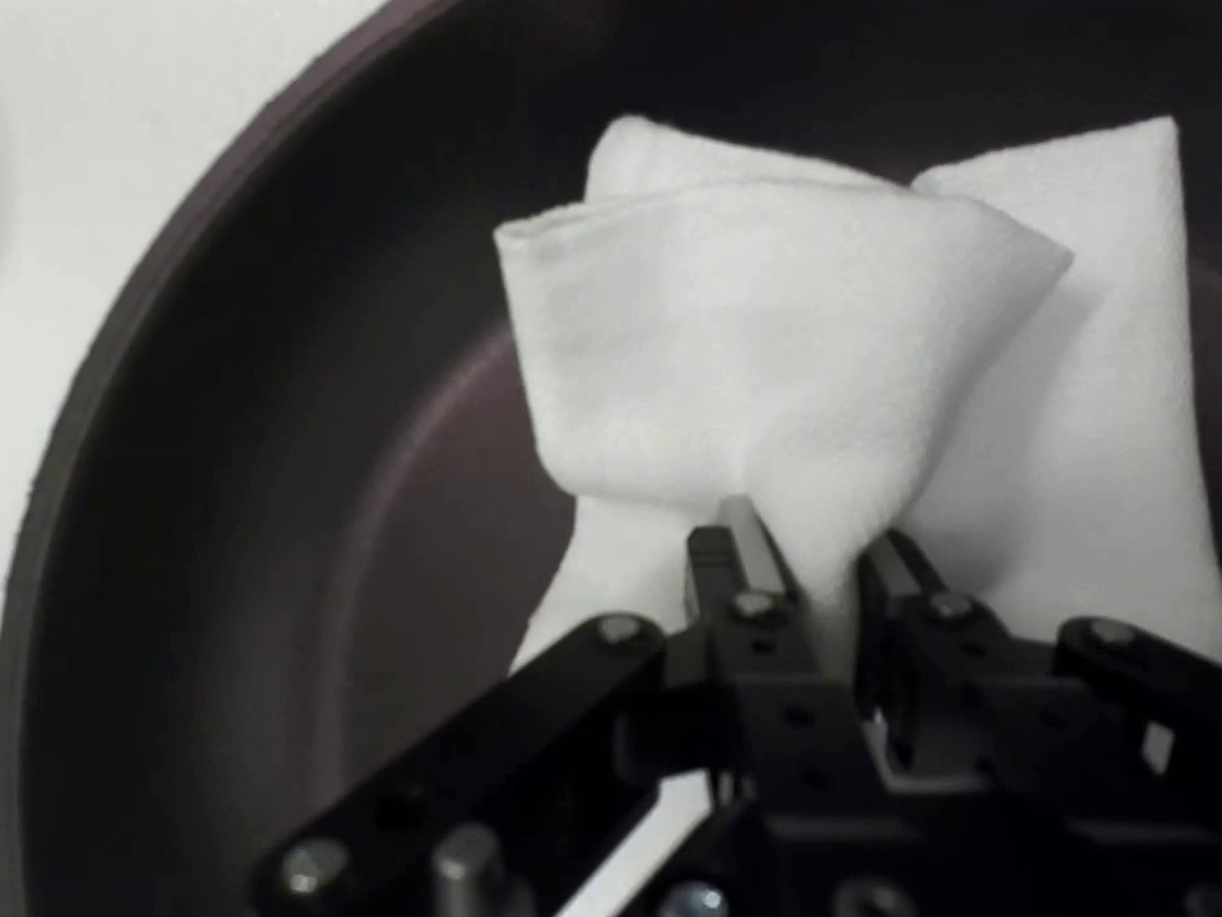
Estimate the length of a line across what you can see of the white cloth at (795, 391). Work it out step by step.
True span ≈ 11.1 cm
Opposite edges: (527, 391), (1190, 391)
Span in pixels = 1190 − 527 = 663 px
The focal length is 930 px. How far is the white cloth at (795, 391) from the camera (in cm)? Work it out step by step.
Depth = focal length × true span ÷ span in pixels = 930 × 11.1 ÷ 663 = 15.6 cm
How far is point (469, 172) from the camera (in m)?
0.176
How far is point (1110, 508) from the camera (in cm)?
15.7
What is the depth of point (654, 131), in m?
0.167
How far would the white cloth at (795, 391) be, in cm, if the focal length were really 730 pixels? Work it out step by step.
Depth = focal length × true span ÷ span in pixels = 730 × 11.1 ÷ 663 = 12.2 cm
